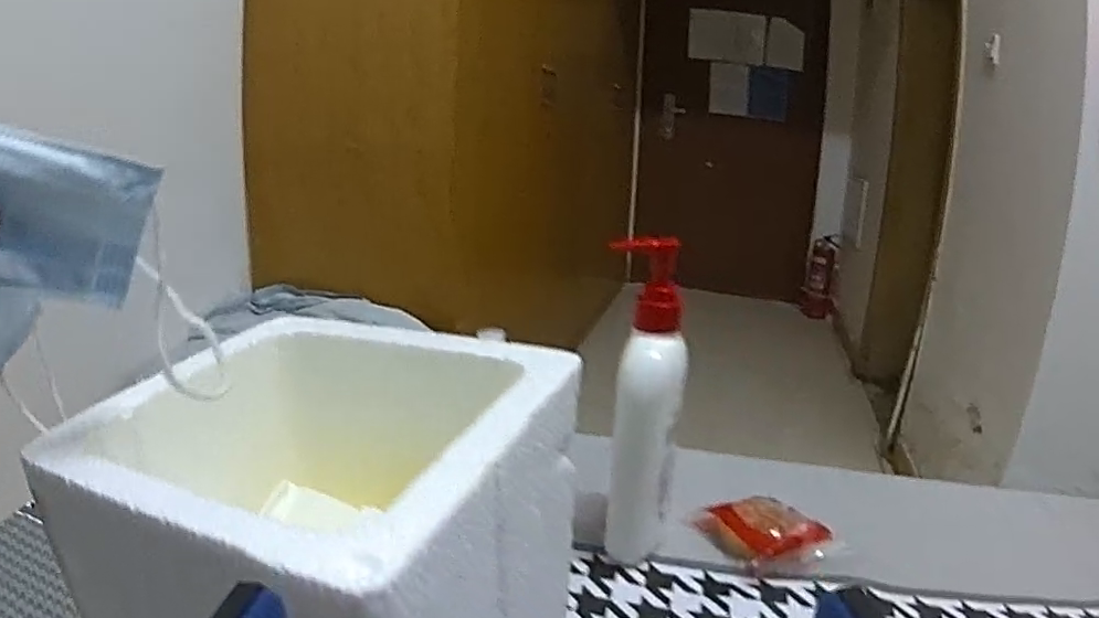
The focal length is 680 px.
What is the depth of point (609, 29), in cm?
261.6
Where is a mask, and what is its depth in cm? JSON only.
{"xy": [29, 257], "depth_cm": 16.3}
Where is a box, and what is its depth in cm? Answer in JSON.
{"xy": [437, 599], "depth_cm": 18.3}
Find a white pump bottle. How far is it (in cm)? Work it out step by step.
Pixel: (647, 445)
Endpoints: (614, 398), (683, 401)
Apparent span = sqrt((683 - 614)^2 + (401 - 398)^2) = 69 px
Actual span: about 3.9 cm
Depth = focal length * actual span / apparent span = 680 * 3.9 / 69 = 38.4 cm
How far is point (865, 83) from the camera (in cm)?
284.8
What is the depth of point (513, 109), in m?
1.67
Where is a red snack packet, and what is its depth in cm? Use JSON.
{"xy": [763, 533], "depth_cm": 41.3}
